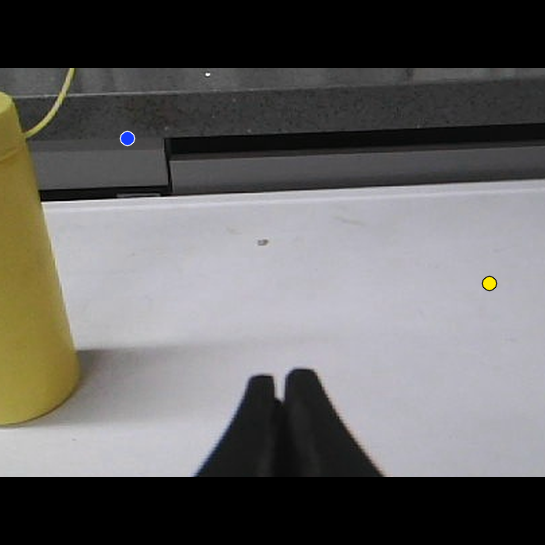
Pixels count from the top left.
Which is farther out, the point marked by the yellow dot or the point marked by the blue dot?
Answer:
Looks like the point marked by the blue dot.
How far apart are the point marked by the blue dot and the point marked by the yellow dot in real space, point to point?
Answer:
Roughly 0.315 m in a straight line.
